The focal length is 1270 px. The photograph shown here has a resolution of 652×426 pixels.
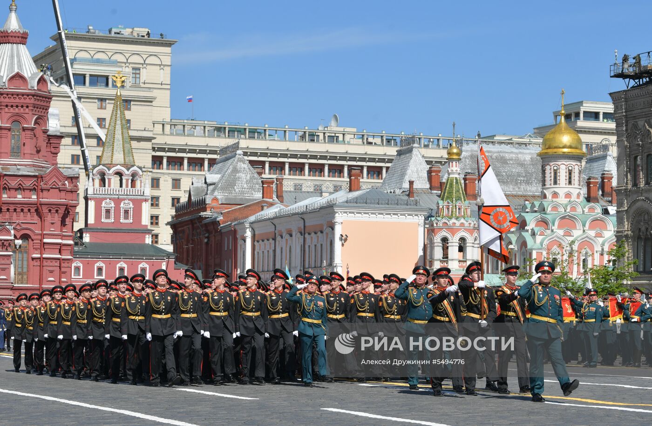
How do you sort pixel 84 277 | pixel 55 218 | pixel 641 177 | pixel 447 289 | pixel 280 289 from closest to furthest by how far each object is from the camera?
1. pixel 447 289
2. pixel 280 289
3. pixel 641 177
4. pixel 55 218
5. pixel 84 277

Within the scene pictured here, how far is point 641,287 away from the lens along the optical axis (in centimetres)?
5091

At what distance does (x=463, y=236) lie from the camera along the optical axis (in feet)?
238

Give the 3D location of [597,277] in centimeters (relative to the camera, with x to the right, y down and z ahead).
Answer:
(954, 226, 4475)

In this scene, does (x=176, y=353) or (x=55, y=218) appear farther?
(x=55, y=218)

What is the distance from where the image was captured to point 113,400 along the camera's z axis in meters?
16.0

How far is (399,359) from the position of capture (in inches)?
754

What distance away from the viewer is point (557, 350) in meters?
15.2

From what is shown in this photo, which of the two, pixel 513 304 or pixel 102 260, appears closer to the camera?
pixel 513 304

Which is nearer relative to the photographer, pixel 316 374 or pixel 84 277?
pixel 316 374

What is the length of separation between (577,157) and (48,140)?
96.7 ft

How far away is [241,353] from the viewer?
1906cm

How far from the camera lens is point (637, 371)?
917 inches

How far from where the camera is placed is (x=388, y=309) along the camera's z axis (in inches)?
755

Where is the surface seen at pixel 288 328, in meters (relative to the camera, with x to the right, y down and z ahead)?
(-0.56, 1.72, 18.91)

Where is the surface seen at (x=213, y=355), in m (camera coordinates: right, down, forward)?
(-1.65, 2.09, 18.69)

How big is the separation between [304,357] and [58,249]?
4737 cm

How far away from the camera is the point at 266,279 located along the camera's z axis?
7906 centimetres

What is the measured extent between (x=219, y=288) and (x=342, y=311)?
6.20 ft

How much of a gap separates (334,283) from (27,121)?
4724 cm

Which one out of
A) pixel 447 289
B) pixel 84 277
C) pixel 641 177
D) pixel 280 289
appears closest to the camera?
pixel 447 289

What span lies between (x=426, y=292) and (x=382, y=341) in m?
2.84

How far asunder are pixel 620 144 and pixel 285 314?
36.3 metres
